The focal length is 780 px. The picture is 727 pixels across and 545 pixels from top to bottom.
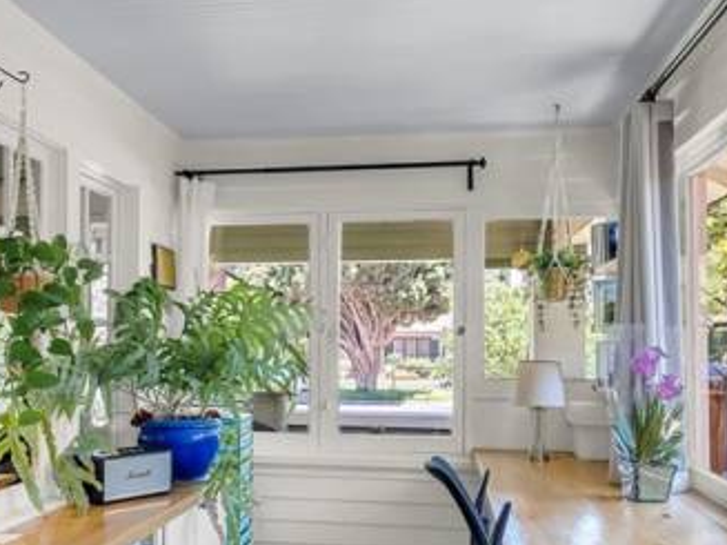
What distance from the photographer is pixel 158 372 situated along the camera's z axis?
2.43m

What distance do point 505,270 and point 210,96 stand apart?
72.5 inches

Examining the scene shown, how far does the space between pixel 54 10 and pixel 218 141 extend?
1837 millimetres

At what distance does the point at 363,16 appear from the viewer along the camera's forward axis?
2.84 meters

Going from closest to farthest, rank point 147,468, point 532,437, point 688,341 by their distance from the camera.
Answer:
point 147,468 < point 688,341 < point 532,437

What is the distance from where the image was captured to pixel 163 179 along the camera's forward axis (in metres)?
4.19

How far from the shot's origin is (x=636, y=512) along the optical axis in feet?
8.74

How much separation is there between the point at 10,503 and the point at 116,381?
2.18ft

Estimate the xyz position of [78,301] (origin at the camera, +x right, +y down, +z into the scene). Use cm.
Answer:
(-80, 8, 211)

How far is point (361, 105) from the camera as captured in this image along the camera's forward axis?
12.7 ft

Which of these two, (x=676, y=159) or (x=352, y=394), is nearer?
(x=676, y=159)

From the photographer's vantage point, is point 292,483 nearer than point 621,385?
No

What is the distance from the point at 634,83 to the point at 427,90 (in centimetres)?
89

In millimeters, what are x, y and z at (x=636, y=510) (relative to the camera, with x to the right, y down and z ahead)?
(926, 827, 2700)

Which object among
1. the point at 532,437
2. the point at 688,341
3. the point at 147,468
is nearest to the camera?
the point at 147,468

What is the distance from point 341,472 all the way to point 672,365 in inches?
75.4

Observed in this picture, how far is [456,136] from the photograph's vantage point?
14.4 feet

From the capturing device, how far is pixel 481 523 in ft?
7.50

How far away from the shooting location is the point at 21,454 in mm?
1952

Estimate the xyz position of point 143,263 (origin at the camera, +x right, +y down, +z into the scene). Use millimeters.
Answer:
(-1106, -35, 3800)

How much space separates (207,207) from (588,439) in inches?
93.6

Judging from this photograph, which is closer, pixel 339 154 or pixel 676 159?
pixel 676 159

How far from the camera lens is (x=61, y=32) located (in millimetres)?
2848
